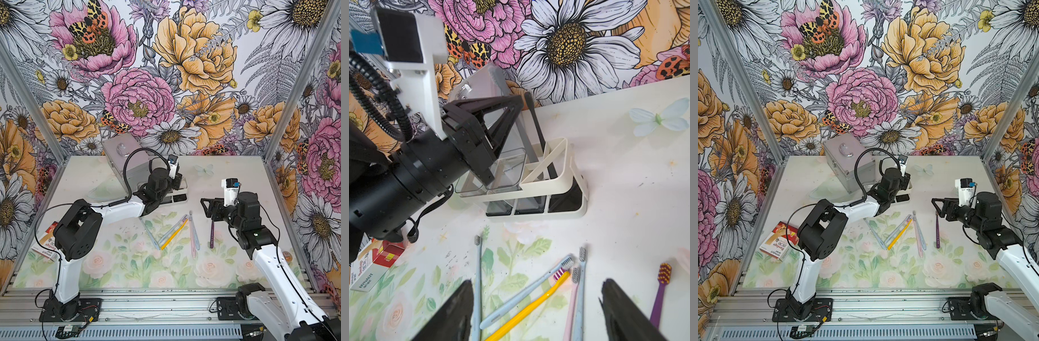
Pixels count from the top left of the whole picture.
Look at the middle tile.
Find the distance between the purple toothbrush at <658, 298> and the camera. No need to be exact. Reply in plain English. The purple toothbrush at <658, 298> has a depth from the camera of 216 mm.
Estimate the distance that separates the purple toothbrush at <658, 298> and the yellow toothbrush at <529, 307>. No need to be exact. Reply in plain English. The purple toothbrush at <658, 298> and the yellow toothbrush at <529, 307> sit about 181 mm from each other.
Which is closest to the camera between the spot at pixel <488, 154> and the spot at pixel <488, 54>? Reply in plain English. Of the spot at pixel <488, 154> and the spot at pixel <488, 54>, nearest the camera position is the spot at pixel <488, 154>.
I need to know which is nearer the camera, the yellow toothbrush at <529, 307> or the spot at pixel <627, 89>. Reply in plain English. Of the two, the yellow toothbrush at <529, 307> and the spot at pixel <627, 89>, the one nearest the camera is the yellow toothbrush at <529, 307>.
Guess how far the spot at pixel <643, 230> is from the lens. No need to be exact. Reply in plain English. Measured from the camera, the spot at pixel <643, 230> is 268 mm away.
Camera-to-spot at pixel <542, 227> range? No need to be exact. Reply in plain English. The picture puts the spot at pixel <542, 227> at a depth of 363 mm.
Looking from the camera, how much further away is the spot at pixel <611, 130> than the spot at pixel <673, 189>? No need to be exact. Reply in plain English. Depth-wise, the spot at pixel <611, 130> exceeds the spot at pixel <673, 189> by 129 mm.
